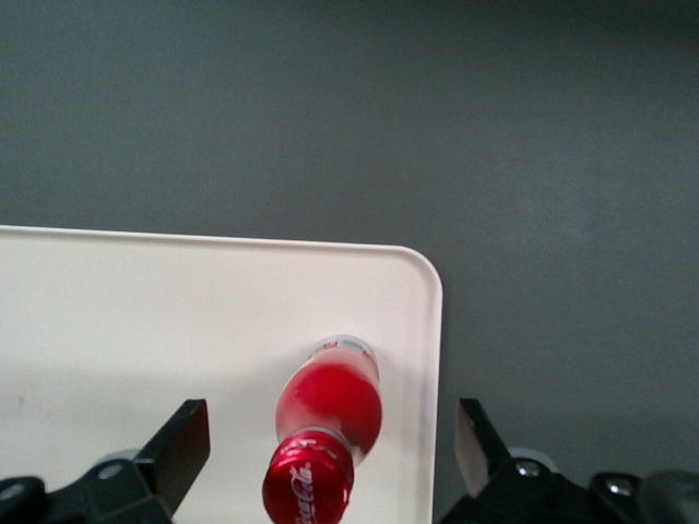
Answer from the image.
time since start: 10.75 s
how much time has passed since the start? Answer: 10.75 s
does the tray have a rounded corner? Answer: yes, it does
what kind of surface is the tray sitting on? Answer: it's on a plain dark grey surface.
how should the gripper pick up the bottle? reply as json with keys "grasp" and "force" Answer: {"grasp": "close the jaws around the sides of the body", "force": "gentle but firm"}
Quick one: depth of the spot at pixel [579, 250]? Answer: ~324 millimetres
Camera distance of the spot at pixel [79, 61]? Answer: ~333 millimetres
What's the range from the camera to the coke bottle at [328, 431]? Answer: ~154 millimetres
